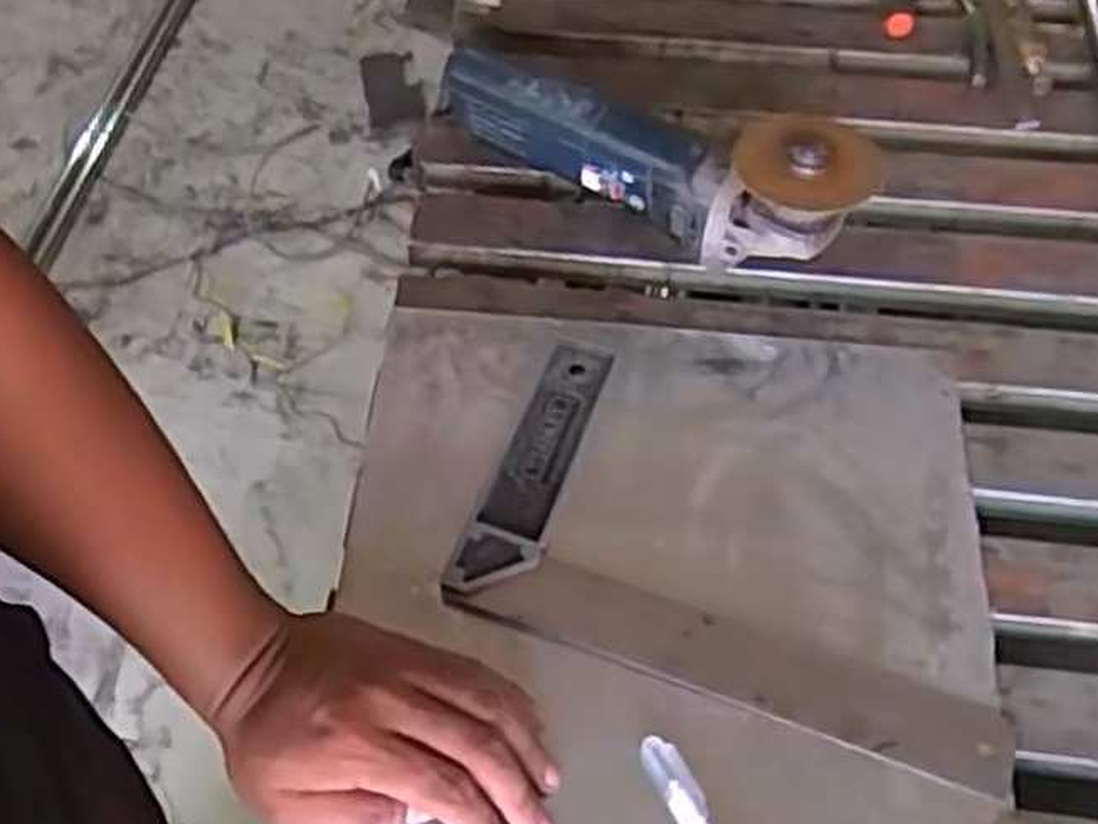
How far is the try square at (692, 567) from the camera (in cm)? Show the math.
Edges: (441, 570), (1011, 774)
True size ≈ 32.8 cm
Apparent size = sqrt((1011 - 441)^2 + (774 - 570)^2) = 605 px
Focal length ≈ 1110 px
Distance from the camera = focal length * true size / apparent size = 1110 * 32.8 / 605 = 60.2 cm
